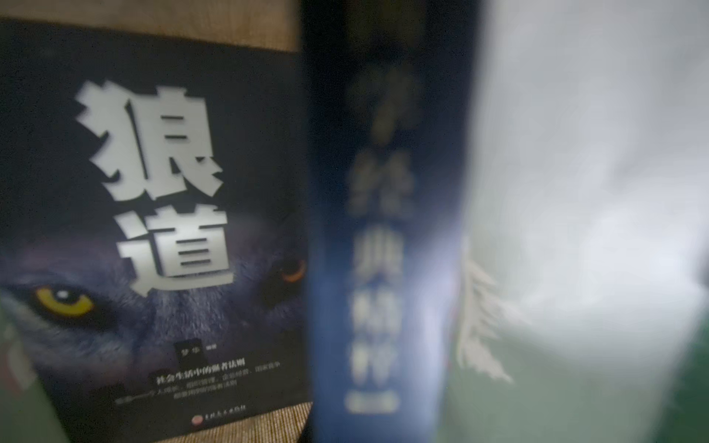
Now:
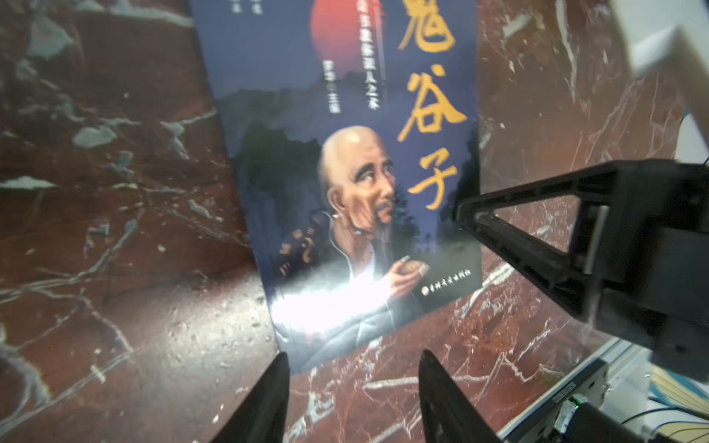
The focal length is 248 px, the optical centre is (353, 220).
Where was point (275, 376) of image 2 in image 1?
on the gripper
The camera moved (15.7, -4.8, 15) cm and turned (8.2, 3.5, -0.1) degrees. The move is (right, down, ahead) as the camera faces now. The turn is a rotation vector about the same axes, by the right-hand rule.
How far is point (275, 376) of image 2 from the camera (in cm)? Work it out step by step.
Match in image 1: it moves with the camera, so can't triangulate
Estimated depth: about 7.9 cm
